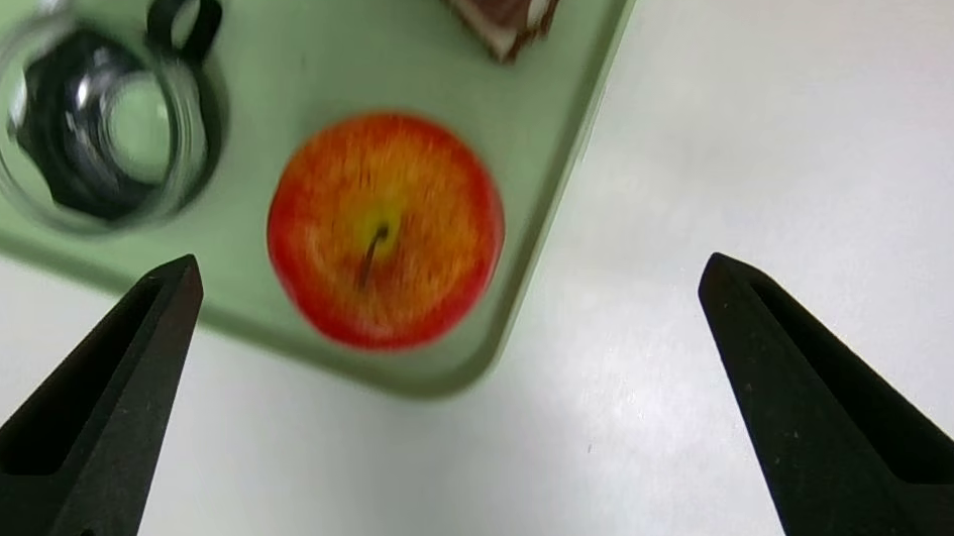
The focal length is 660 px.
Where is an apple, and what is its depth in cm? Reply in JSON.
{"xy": [384, 230], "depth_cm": 19.4}
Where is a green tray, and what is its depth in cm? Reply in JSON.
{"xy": [343, 43], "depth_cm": 24.7}
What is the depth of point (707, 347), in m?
0.25
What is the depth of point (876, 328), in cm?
24.1
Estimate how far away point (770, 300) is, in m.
0.11
